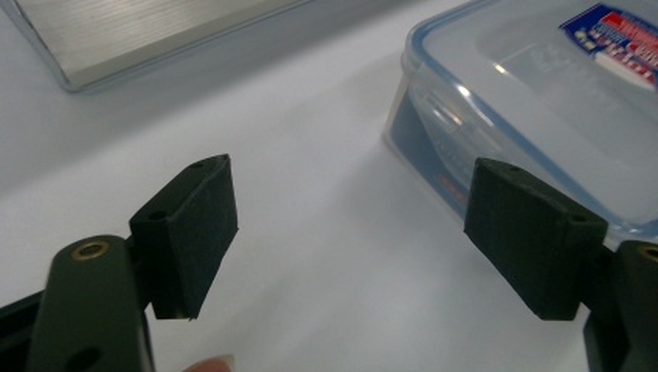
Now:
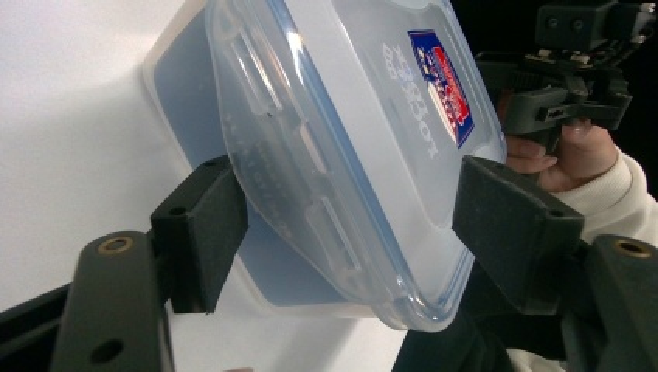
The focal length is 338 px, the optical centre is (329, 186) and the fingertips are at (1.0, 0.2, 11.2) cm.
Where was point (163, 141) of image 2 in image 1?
[406, 171]
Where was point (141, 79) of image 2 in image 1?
[385, 140]
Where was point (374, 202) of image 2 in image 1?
[541, 156]
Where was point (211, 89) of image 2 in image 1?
[423, 130]
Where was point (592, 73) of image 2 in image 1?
out of view
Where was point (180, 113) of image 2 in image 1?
[411, 150]
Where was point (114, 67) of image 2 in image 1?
[369, 140]
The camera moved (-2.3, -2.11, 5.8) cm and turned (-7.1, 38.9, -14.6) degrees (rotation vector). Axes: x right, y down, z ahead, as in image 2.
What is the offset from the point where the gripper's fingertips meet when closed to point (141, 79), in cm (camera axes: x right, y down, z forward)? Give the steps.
Same point in image 1: (385, 140)
Lens distortion: small, but there's too little parallax to triangulate reliably
Depth ≈ 12.0 cm
Right of the camera = (x - centre x) * depth / focal length = (141 - 329) * 12.0 / 338 = -6.7 cm
Down from the camera = (y - centre y) * depth / focal length = (79 - 186) * 12.0 / 338 = -3.8 cm
Offset = (right, down, depth) - fingertips = (-6.7, -3.8, 12.0) - (1.0, 0.2, 11.2) = (-7.7, -4.0, 0.8) cm
If I closed now, would that point be between the fingertips? no
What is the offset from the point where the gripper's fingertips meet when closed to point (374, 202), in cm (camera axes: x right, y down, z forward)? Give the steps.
Same point in image 1: (541, 156)
Lens distortion: small
With the camera's turn undone = (541, 156) rotated by (7.1, -38.9, 14.6) degrees = (297, 140)
Parallax in x = 297 - 374 = -77 px
Pixels from centre = 297 - 329 = -32 px
Depth = (focal length * move right - pixels from centre * move ahead) / parallax = (338 * (-2.3) - (-32) * 5.8) / (-77) = (-777.4 - (-185.6)) / (-77) = -591.8 / (-77) = 7.7 cm
Right of the camera = (x - centre x) * depth / focal length = (374 - 329) * 7.7 / 338 = 1.0 cm
Down from the camera = (y - centre y) * depth / focal length = (202 - 186) * 7.7 / 338 = 0.4 cm
Offset = (right, down, depth) - fingertips = (1.0, 0.4, 7.7) - (1.0, 0.2, 11.2) = (0.0, 0.2, -3.5) cm
If I closed now, would that point be between the fingertips? maybe
